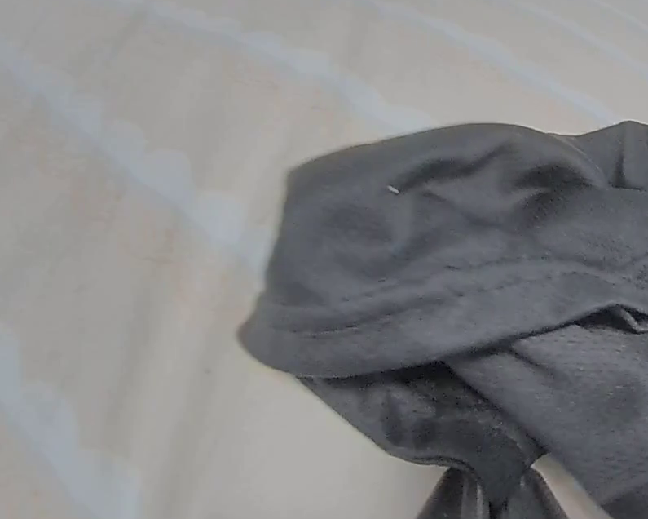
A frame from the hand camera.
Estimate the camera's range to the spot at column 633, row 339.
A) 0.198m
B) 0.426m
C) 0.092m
C) 0.092m
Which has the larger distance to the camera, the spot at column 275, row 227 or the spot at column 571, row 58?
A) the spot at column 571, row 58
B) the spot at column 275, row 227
A) the spot at column 571, row 58
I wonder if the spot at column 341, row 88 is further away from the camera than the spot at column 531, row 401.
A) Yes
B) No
A) Yes
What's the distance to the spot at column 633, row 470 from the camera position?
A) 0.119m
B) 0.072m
B) 0.072m
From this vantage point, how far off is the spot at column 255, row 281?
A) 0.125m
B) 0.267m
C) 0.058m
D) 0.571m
A) 0.125m
